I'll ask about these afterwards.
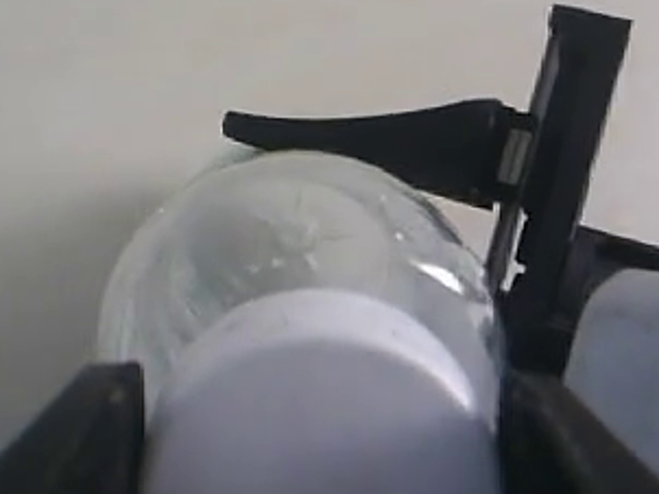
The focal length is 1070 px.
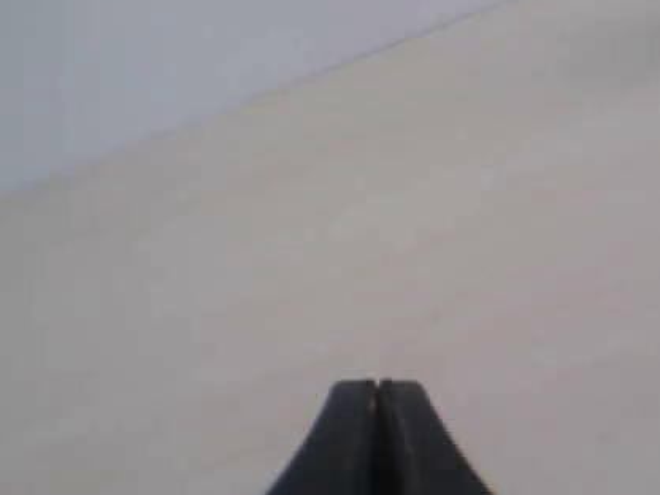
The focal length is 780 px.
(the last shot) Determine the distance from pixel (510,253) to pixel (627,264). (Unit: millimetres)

around 59 millimetres

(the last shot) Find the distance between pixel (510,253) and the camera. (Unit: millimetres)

around 387 millimetres

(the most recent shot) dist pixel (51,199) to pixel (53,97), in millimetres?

around 81 millimetres

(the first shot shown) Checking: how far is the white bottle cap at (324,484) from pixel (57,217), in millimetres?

around 238 millimetres

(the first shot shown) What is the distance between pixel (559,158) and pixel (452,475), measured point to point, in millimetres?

around 149 millimetres

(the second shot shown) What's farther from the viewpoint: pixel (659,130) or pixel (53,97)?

pixel (53,97)

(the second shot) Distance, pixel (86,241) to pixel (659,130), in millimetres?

around 389 millimetres

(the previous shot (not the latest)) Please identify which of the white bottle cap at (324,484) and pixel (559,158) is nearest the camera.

the white bottle cap at (324,484)

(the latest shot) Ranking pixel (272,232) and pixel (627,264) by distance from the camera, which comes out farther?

pixel (272,232)

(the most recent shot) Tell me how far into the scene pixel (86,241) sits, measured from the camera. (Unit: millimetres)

around 570 millimetres

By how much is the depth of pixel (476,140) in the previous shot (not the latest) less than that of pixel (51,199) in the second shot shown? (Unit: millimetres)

408 millimetres

